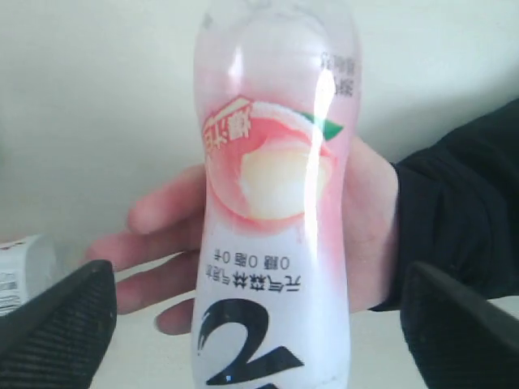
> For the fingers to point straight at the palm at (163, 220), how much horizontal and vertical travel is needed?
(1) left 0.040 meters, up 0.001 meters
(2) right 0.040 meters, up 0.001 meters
1
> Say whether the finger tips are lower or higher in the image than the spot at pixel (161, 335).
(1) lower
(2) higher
2
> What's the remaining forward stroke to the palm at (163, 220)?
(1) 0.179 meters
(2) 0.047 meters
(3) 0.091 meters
2
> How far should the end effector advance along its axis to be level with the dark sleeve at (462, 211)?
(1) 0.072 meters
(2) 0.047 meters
1
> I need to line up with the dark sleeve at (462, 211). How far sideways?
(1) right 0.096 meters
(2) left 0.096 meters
1
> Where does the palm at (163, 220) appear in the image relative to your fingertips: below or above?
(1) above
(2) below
1
